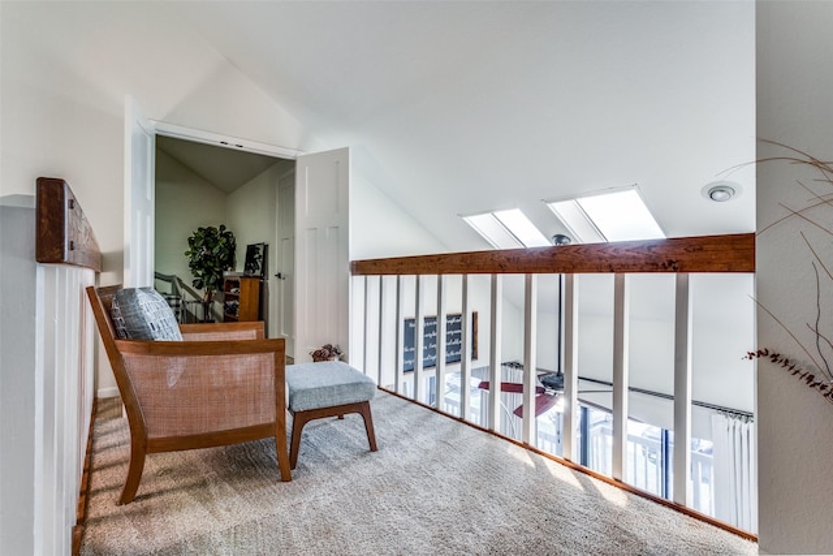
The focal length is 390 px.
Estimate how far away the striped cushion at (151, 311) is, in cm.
147.8
